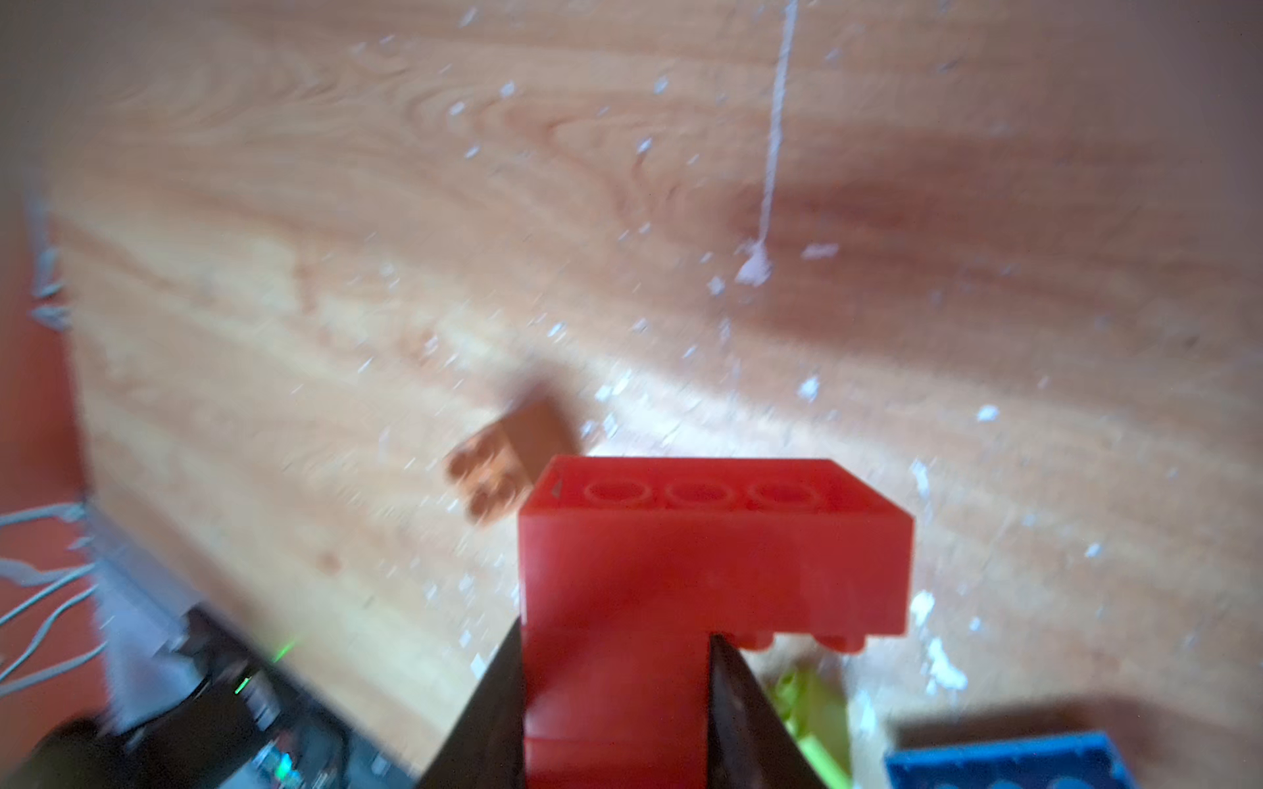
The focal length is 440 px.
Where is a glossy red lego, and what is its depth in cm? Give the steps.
Pixel: (711, 546)
Endpoints: (521, 622), (906, 622)
Span in pixels = 906 − 521 = 385 px
Real span ≈ 6.4 cm
Depth = focal length × real span ÷ span in pixels = 440 × 6.4 ÷ 385 = 7.3 cm
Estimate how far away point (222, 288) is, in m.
0.29
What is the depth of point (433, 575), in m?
0.26
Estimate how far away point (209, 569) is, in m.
0.37
